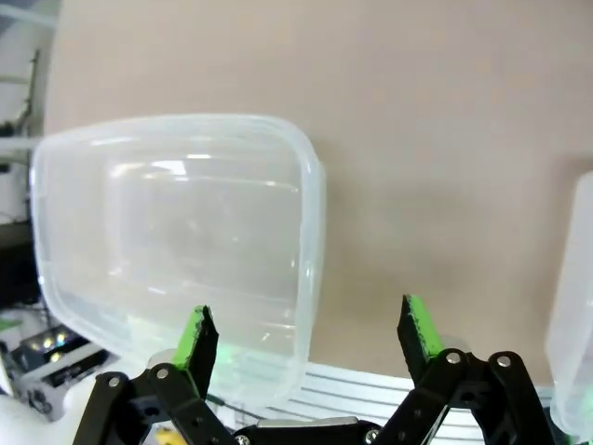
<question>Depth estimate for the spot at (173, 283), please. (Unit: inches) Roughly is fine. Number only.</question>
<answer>14</answer>
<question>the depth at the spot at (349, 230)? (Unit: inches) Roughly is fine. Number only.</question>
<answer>11</answer>
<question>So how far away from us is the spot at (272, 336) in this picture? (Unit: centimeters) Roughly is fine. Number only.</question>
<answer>33</answer>
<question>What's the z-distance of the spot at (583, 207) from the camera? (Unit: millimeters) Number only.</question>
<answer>212</answer>
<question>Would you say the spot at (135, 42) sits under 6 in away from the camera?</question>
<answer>Nope.</answer>
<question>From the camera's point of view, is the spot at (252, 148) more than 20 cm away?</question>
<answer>Yep.</answer>
